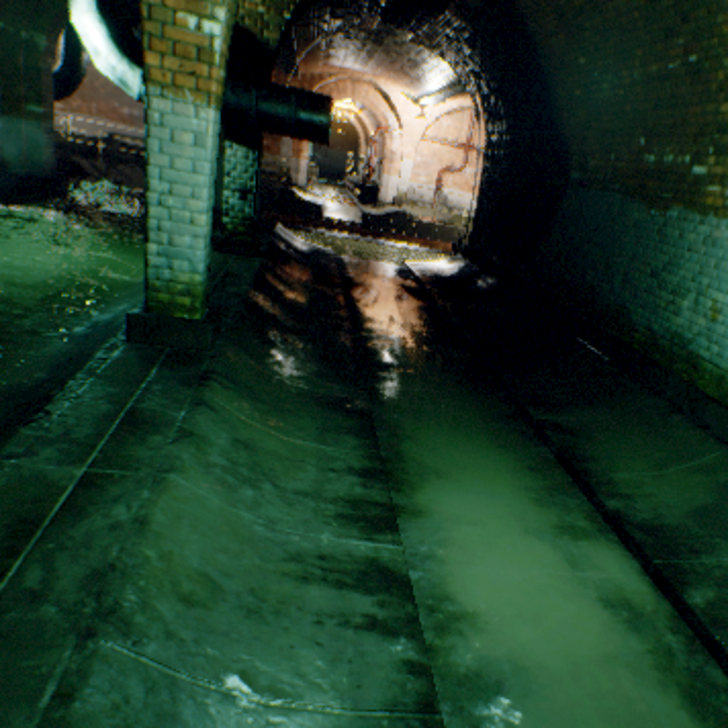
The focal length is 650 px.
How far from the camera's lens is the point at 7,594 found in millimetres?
2500

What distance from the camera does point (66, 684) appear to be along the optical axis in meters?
2.11

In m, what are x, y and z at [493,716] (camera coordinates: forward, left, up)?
(2.70, -0.58, -1.57)

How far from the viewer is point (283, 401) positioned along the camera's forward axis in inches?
215

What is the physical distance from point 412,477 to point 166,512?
7.12ft

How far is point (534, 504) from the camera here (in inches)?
187

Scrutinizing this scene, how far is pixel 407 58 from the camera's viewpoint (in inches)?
754

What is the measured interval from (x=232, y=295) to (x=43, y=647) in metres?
5.71

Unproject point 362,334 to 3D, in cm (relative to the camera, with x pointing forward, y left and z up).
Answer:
(893, -4, 36)

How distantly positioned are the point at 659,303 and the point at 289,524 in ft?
16.8

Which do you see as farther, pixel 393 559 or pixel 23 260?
pixel 23 260

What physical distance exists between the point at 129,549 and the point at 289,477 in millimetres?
1500

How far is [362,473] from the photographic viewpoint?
4.59 meters

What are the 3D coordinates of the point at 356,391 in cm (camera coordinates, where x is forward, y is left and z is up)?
(626, 3, -29)

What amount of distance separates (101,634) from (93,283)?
23.1 ft

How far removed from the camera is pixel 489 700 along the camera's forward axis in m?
2.80

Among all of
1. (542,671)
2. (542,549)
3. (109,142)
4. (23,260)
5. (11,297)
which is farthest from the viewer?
(109,142)

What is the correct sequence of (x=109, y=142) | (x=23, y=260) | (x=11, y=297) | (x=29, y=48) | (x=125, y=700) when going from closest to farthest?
(x=125, y=700) → (x=11, y=297) → (x=23, y=260) → (x=29, y=48) → (x=109, y=142)

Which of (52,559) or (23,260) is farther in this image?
(23,260)

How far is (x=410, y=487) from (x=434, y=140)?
2647cm

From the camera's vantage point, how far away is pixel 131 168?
26.7 metres

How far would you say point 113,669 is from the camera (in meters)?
2.23

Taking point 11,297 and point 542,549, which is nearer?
point 542,549
